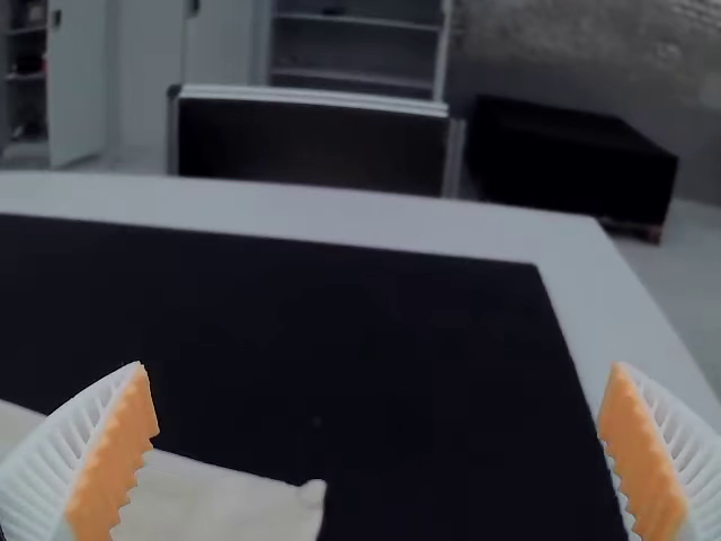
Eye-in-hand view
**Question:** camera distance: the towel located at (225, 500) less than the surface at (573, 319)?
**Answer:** Yep

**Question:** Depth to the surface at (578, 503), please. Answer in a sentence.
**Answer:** The z-distance from the camera to the surface at (578, 503) is 43.9 cm.

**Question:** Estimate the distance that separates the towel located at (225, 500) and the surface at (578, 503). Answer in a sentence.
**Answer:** The straight-line distance between the towel located at (225, 500) and the surface at (578, 503) is 27.0 cm.

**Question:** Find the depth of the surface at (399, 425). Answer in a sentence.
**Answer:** The surface at (399, 425) has a depth from the camera of 51.8 cm.

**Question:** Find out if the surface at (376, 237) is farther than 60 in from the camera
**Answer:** Nope

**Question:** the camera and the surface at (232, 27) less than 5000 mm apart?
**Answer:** Yep

